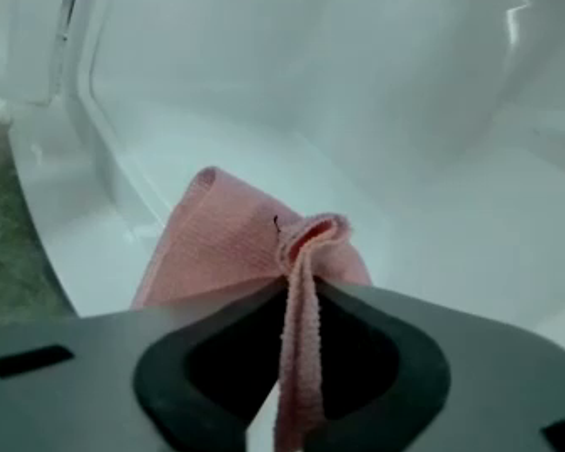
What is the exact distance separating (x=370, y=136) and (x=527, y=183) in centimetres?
12.9

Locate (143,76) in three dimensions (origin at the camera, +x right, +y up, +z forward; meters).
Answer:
(-0.100, 0.098, 0.145)

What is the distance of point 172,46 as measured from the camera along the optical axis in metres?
0.139

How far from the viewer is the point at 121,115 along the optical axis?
0.139 meters

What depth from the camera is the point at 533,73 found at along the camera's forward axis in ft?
0.347

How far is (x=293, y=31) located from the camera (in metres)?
0.176

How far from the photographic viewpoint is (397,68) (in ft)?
0.524

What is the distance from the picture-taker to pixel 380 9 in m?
0.143

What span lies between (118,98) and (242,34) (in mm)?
106

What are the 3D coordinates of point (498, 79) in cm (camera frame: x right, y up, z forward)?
(15.6, 9.6, 12.3)

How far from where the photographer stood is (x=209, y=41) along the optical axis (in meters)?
0.150

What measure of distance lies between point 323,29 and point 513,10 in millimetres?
156

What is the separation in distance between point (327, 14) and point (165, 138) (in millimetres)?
171

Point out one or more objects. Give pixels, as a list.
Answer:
- cloth (246, 257)

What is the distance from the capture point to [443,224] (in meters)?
0.180

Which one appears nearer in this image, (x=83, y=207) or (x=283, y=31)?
(x=83, y=207)

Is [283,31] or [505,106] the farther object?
[283,31]

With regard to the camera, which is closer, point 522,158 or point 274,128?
point 522,158
